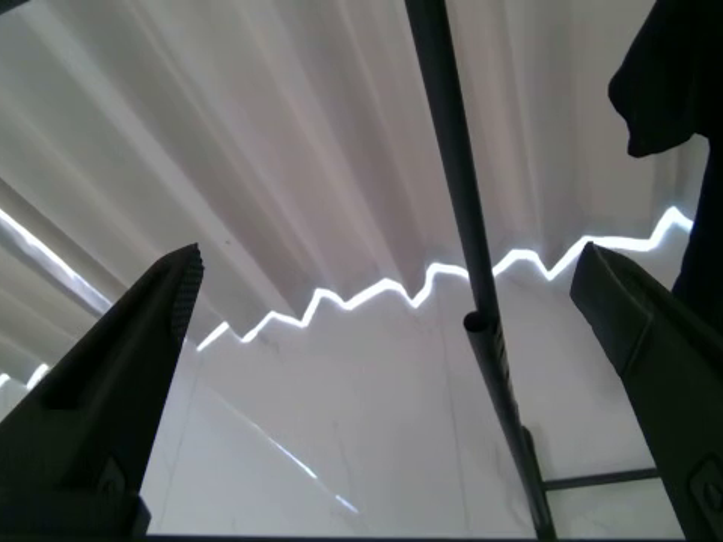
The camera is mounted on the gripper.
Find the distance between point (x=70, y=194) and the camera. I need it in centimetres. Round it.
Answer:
100 cm
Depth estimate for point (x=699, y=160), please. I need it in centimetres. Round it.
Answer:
99 cm
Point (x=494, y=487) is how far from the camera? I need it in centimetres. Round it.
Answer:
102 cm
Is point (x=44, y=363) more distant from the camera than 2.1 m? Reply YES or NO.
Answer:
NO
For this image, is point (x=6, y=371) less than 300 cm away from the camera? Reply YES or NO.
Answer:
YES
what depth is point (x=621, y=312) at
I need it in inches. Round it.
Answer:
8 in
